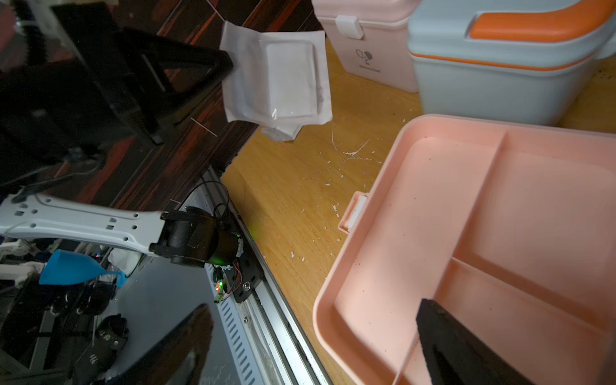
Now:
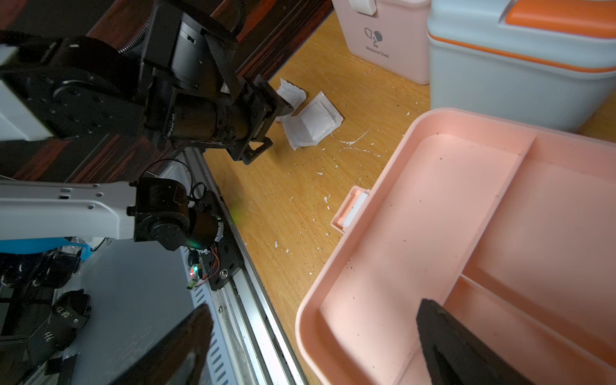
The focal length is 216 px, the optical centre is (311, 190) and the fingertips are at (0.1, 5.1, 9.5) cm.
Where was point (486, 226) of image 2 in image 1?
[472, 214]
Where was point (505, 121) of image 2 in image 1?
[480, 121]
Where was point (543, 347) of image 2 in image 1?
[535, 316]
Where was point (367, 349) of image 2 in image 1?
[378, 335]
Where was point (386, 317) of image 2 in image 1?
[393, 304]
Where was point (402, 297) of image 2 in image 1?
[406, 284]
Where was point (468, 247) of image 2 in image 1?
[458, 234]
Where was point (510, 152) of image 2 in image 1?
[490, 146]
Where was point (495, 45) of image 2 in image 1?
[466, 56]
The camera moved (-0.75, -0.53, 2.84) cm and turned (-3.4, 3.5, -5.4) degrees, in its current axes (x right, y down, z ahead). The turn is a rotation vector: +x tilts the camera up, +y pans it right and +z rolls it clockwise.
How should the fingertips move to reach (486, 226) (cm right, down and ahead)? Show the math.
Match in image 1: (472, 214)
Lens distortion: small
Corrected for the turn = (472, 214) rotated by (3.4, -3.5, 5.4) degrees = (449, 214)
Parallax in x = 449 − 486 = -37 px
Pixels from centre = 449 − 311 = 138 px
Depth = (focal length × move right − pixels from centre × move ahead) ÷ parallax = (216 × (-0.75) − 138 × 2.84) ÷ (-37) = (-162 − 391.92) ÷ (-37) = -553.92 ÷ (-37) = 15.0 cm
Right of the camera ≈ 12.2 cm
Down from the camera ≈ 2.3 cm
Offset = (right, down, depth) − fingertips = (12.2, 2.3, 15.0) − (0.1, 5.1, 9.5) = (12.1, -2.8, 5.5) cm
Would closing now pinch that exact spot? no
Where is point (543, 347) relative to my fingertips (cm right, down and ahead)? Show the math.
Match in image 1: (535, 316)
Lens distortion: small
Corrected for the turn = (535, 316) rotated by (3.4, -3.5, 5.4) degrees = (492, 311)
Parallax in x = 492 − 543 = -51 px
Pixels from centre = 492 − 311 = 181 px
Depth = (focal length × move right − pixels from centre × move ahead) ÷ parallax = (216 × (-0.75) − 181 × 2.84) ÷ (-51) = (-162 − 514.04) ÷ (-51) = -676.04 ÷ (-51) = 13.3 cm
Right of the camera ≈ 14.4 cm
Down from the camera ≈ 9.1 cm
Offset = (right, down, depth) − fingertips = (14.4, 9.1, 13.3) − (0.1, 5.1, 9.5) = (14.3, 4.0, 3.8) cm
Would closing now pinch that exact spot? no
